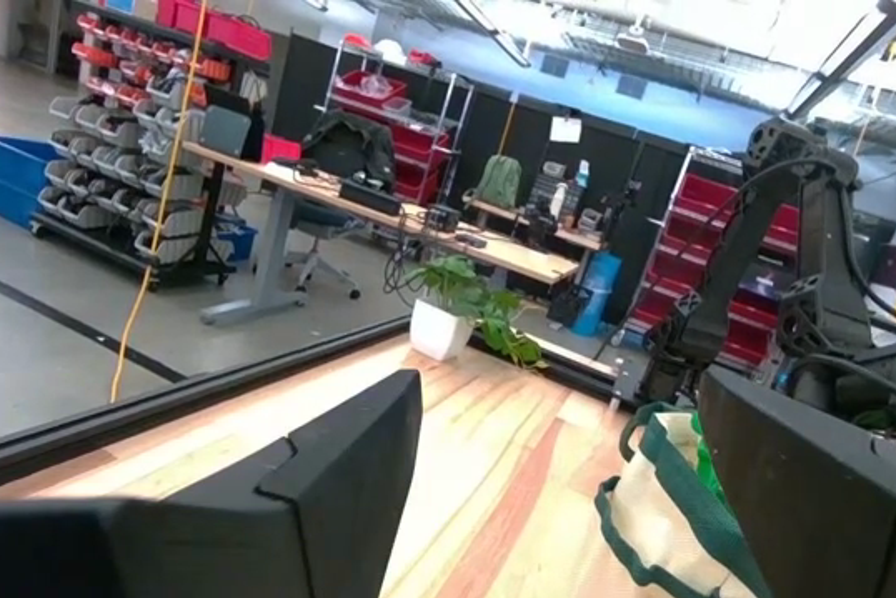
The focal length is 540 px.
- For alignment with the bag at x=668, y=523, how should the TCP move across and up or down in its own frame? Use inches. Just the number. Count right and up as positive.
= (3, -5)
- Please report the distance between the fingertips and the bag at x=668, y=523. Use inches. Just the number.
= 7
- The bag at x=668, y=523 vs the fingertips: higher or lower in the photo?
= lower
